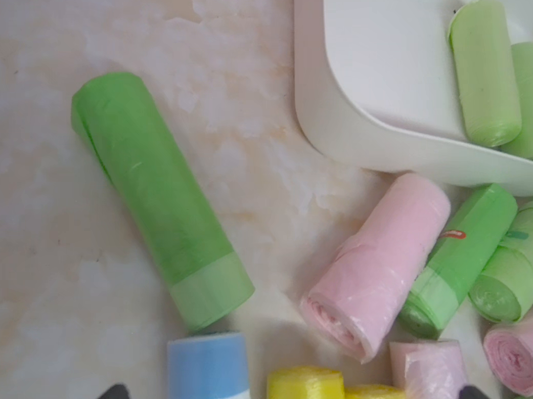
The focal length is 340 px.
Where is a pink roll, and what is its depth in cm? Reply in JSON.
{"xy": [352, 303], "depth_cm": 21.4}
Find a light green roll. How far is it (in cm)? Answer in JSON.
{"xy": [479, 26], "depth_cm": 36.2}
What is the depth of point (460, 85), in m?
0.364
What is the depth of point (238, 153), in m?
0.261
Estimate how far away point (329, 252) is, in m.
0.268
